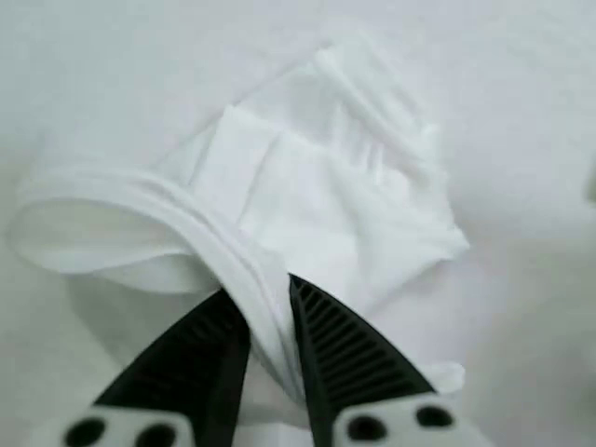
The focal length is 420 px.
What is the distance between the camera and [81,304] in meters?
0.223

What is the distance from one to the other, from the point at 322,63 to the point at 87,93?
4.52 inches

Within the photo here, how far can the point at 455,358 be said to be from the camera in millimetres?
217

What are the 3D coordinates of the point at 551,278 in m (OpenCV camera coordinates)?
(0.125, 0.027, 0.208)

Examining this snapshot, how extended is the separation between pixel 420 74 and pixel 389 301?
11.1 centimetres

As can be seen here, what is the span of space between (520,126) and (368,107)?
7.1 centimetres

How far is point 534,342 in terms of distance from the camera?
0.700ft

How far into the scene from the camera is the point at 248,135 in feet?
0.682

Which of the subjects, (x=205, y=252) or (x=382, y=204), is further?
(x=382, y=204)

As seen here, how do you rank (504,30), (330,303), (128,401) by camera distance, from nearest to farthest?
(128,401)
(330,303)
(504,30)

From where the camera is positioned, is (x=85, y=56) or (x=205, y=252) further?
(x=85, y=56)

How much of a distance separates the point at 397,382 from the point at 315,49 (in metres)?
0.156

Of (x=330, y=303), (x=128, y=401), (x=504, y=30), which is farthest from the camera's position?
(x=504, y=30)

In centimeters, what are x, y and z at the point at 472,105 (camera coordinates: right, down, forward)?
(8.2, -5.5, 19.7)

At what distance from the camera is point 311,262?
8.28 inches

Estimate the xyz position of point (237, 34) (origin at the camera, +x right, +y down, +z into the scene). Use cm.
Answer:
(-2.8, -8.8, 19.7)

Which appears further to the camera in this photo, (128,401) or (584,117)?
(584,117)

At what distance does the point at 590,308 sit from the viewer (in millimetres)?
209

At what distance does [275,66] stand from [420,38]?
0.068 m

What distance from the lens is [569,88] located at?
193 millimetres

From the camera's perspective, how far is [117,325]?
22.3 cm

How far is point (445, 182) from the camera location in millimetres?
203

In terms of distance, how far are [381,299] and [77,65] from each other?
188mm
